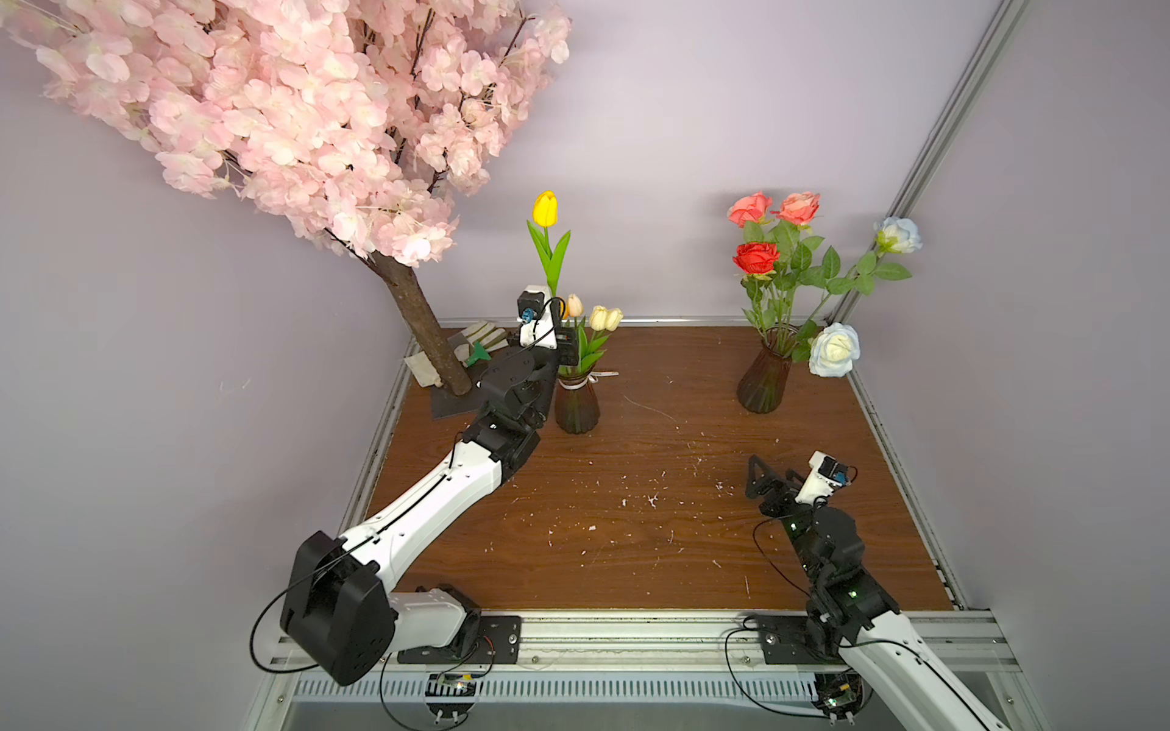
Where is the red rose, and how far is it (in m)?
(756, 261), 0.792 m
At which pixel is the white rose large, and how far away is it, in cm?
(831, 354), 70.6 cm
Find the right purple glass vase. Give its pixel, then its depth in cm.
(763, 384), 97.5 cm
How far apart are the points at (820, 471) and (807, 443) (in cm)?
29.3
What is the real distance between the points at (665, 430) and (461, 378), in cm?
49.3
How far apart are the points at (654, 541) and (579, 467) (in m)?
0.221
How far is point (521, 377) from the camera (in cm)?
53.3
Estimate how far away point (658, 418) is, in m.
1.042
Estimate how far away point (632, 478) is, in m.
0.940
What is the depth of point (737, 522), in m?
0.879
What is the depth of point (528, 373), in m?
0.534
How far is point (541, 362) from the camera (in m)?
0.627
